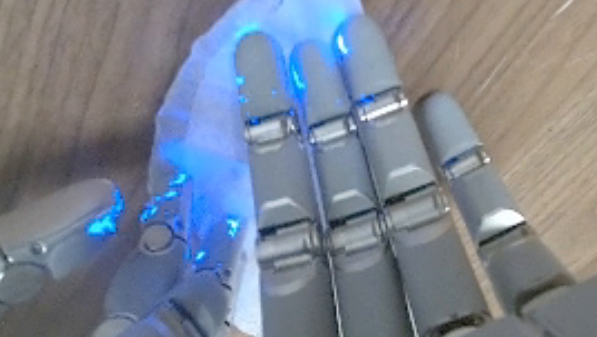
Pixel (542, 106) or pixel (268, 45), which one's closer?
Answer:
Out of pixel (268, 45) and pixel (542, 106), closest to the camera is pixel (268, 45).
From pixel (143, 52), how far is pixel (268, 45)?
Answer:
Pixel (143, 52) and pixel (268, 45) are 3.4cm apart.
Compute the depth of pixel (143, 52) in camera coordinates.
Answer:
The camera depth at pixel (143, 52) is 14.2cm.
Distance of pixel (455, 47) from the lens?
Answer:
The distance between the lens and pixel (455, 47) is 14.3cm.
What distance is pixel (174, 101) from the camera at?
Answer:
From the viewpoint of this photo, pixel (174, 101) is 14.9cm away.
Report the point-to-point distance between pixel (486, 83) and pixel (595, 148).
Answer:
The actual distance between pixel (486, 83) and pixel (595, 148) is close to 5.1cm.
